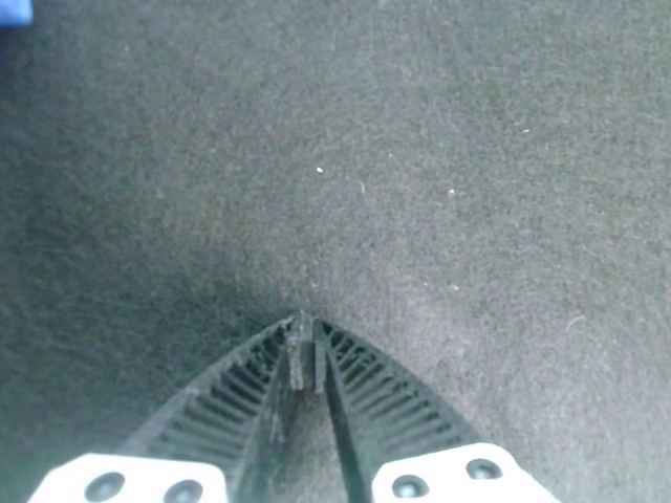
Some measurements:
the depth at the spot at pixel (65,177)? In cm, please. 12.8
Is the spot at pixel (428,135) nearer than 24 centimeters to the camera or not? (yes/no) yes
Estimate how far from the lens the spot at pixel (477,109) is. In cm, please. 15.0
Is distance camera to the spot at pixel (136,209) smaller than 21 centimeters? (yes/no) yes
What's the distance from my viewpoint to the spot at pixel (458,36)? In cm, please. 14.9
